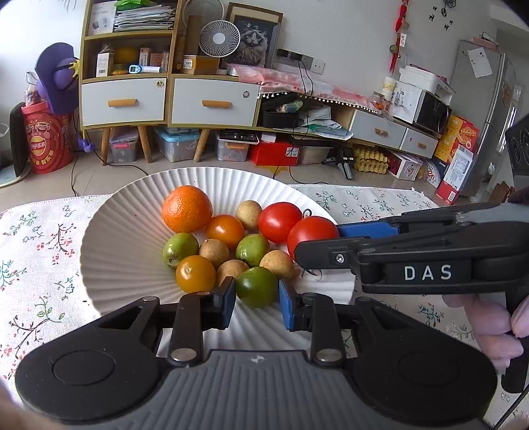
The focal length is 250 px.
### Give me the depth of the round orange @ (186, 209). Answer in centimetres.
18.7 centimetres

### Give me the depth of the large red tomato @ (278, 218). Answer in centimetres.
19.6 centimetres

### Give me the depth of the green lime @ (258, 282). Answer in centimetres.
14.8 centimetres

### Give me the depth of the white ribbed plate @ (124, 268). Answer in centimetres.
15.4 centimetres

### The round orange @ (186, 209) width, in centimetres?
4.0 centimetres

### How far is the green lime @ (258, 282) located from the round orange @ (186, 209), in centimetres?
8.3 centimetres

